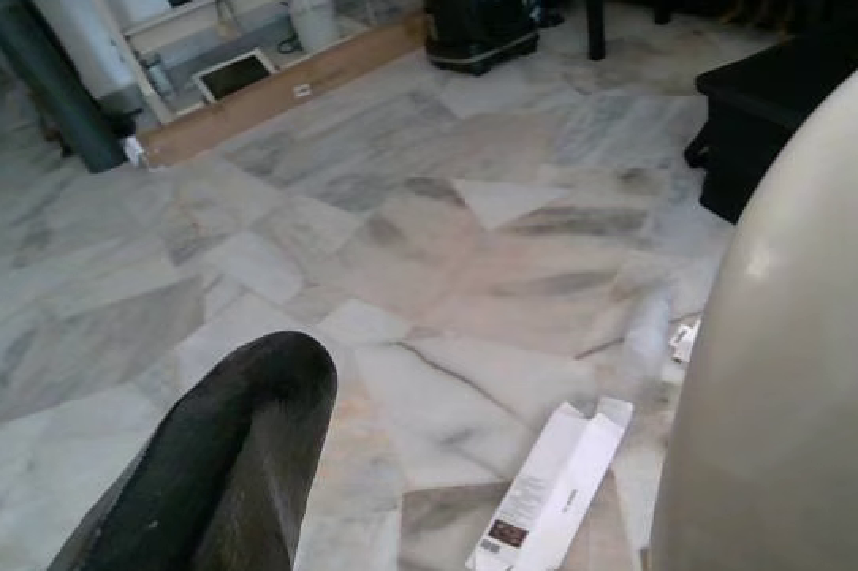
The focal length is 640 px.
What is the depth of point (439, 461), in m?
0.986
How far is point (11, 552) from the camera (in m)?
1.031
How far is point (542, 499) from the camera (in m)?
0.863
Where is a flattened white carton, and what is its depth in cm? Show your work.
Position in the image: (554, 495)
Endpoints: (517, 476), (587, 513)
Apparent size = √((587 − 517)² + (513 − 476)²) = 79 px
Physical size ≈ 10.7 cm
Distance from the camera = focal length × physical size ÷ apparent size = 640 × 10.7 ÷ 79 = 86.7 cm
